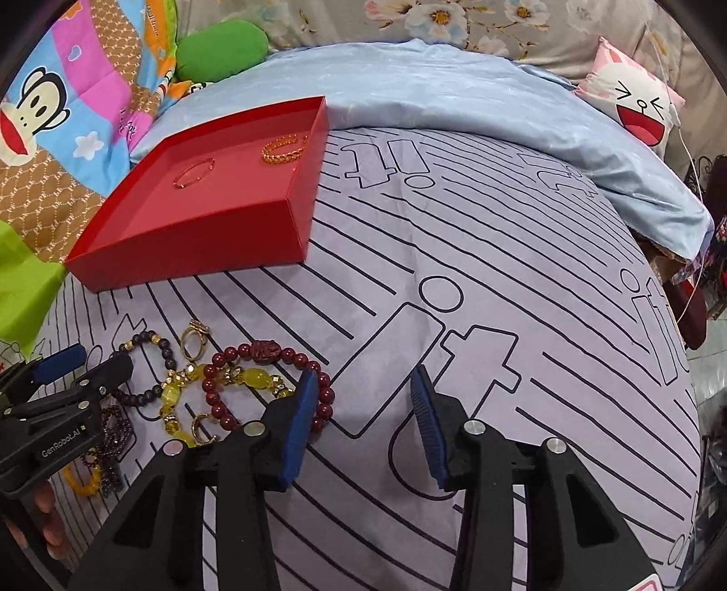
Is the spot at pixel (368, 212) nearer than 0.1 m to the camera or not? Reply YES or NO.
NO
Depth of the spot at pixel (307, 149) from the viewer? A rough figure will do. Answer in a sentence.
It's about 0.18 m away.
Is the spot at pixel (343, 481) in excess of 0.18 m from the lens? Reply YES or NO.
NO
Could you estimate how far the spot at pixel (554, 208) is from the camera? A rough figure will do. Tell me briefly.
Depth: 0.20 m.
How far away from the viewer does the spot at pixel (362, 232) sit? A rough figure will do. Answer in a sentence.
I'd estimate 0.19 m.
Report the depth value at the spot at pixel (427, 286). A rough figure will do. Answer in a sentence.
It's about 0.16 m away.
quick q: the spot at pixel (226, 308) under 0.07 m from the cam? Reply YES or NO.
NO
